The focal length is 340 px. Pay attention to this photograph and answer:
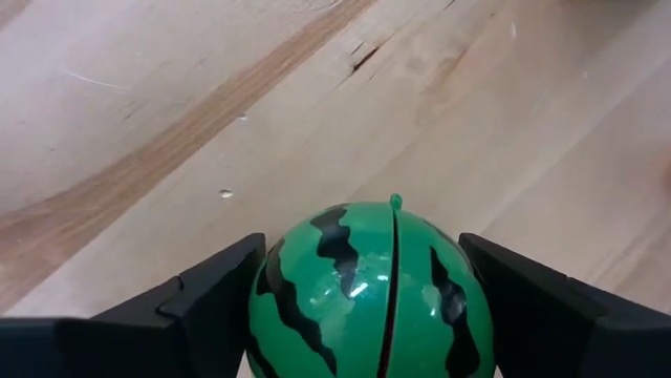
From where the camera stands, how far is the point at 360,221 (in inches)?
3.05

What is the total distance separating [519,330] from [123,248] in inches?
4.47

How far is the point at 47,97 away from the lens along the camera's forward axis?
97mm

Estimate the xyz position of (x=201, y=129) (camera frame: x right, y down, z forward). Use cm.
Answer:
(-4.3, -2.0, 10.6)

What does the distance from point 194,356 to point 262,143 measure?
66 millimetres

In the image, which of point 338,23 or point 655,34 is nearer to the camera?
point 338,23

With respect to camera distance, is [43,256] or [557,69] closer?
[43,256]

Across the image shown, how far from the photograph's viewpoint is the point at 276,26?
0.11m

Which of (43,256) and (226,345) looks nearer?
(226,345)

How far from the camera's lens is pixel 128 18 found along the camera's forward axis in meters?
0.10

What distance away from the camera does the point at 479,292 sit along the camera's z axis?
7.6 centimetres

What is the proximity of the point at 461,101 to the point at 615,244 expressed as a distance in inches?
3.66

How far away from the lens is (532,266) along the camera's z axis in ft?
0.27

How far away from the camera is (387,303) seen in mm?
66

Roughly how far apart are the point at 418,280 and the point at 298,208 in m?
0.06

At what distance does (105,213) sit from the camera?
0.10 meters

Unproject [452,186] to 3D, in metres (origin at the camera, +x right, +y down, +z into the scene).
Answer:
(0.042, -0.002, 0.125)
